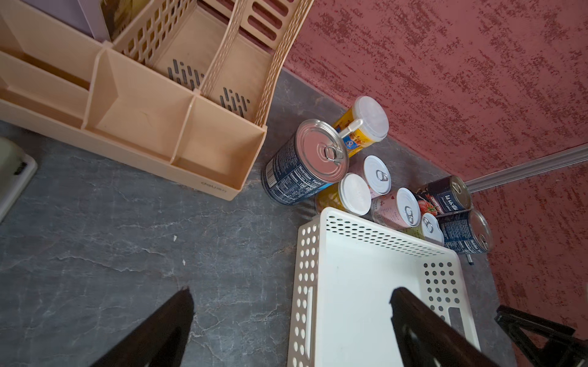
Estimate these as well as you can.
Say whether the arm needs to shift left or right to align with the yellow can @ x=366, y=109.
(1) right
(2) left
1

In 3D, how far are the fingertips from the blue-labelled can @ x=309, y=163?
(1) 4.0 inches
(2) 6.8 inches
2

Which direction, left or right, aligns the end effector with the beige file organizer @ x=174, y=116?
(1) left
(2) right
1

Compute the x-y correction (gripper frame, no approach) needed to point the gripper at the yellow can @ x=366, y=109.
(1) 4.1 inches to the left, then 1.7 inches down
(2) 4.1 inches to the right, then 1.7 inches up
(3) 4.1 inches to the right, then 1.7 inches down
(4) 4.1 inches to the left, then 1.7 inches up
2

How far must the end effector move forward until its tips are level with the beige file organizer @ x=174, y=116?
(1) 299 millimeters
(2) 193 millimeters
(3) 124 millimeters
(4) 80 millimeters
2

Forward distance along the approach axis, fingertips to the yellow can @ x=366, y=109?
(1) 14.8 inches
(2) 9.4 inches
2

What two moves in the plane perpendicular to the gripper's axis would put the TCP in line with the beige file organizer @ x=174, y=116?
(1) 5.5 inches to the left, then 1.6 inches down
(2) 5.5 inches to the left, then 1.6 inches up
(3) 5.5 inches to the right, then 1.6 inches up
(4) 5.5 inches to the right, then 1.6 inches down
2

